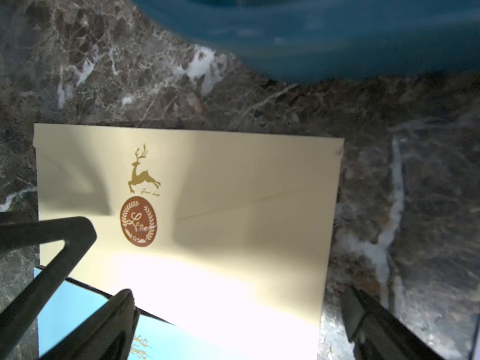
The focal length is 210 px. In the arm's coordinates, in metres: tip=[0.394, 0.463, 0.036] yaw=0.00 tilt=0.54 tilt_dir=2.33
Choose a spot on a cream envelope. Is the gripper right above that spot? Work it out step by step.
Cream envelope: at (209, 210)
Spot straight below the gripper: (253, 275)
Error right in the picture ≈ -0.026 m
Error up in the picture ≈ 0.031 m
Picture right, in the arm's axes = (cos(yaw), sin(yaw)) = (cos(0.00), sin(0.00)) = (1.000, 0.000)
Picture up, in the arm's axes = (-sin(yaw), cos(yaw)) = (0.000, 1.000)
Move = error right × picture right + error up × picture up = -0.026 × (1.000, 0.000) + 0.031 × (0.000, 1.000) = (-0.026, 0.031) m
New position = tip + move = (0.394, 0.463) + (-0.026, 0.031) = (0.368, 0.494) m
Length of the move = √((-0.026)² + 0.031²) = 0.040 m
Lined up (within 0.02 m)? 0.040 ≥ 0.02, so no
